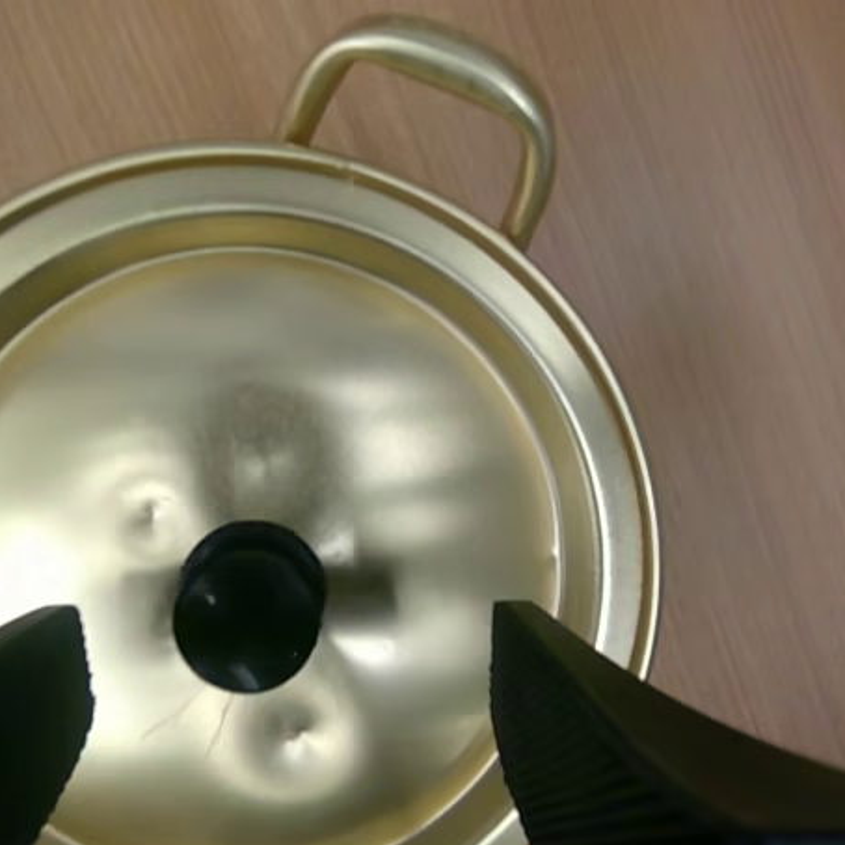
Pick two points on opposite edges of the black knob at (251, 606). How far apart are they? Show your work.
Actual size ≈ 2.5 cm
Endpoints: (179, 593), (321, 620)
Apparent size = sqrt((321 - 179)^2 + (620 - 593)^2) = 145 px
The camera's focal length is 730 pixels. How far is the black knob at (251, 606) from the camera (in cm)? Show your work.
Depth = focal length * actual size / apparent size = 730 * 2.5 / 145 = 12.6 cm
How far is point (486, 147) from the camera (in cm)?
21.8
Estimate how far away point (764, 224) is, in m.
0.226
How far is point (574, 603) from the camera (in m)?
0.155
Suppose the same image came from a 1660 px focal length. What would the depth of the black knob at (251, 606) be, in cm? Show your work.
Depth = focal length * actual size / apparent size = 1660 * 2.5 / 145 = 28.6 cm
